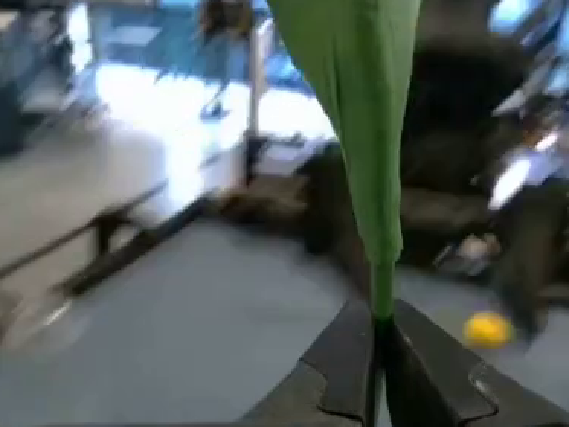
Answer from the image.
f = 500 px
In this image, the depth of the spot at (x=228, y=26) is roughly 165 in.
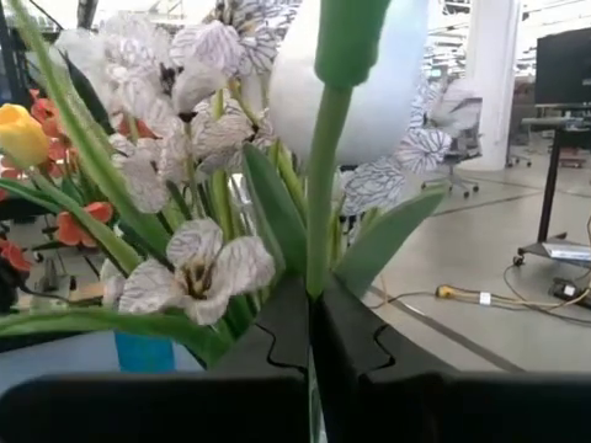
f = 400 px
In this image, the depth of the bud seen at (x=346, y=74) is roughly 3 in.
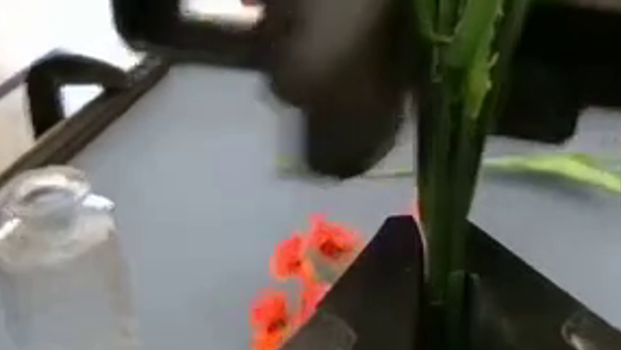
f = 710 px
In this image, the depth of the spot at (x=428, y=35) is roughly 3 in.
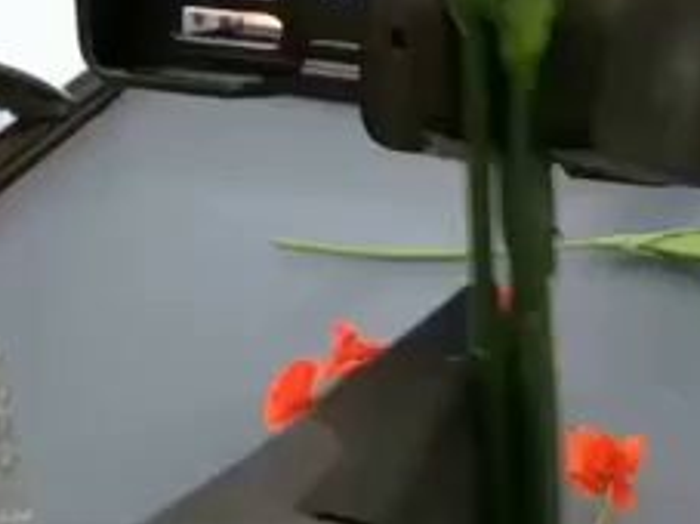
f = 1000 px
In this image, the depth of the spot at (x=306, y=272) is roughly 21 in.
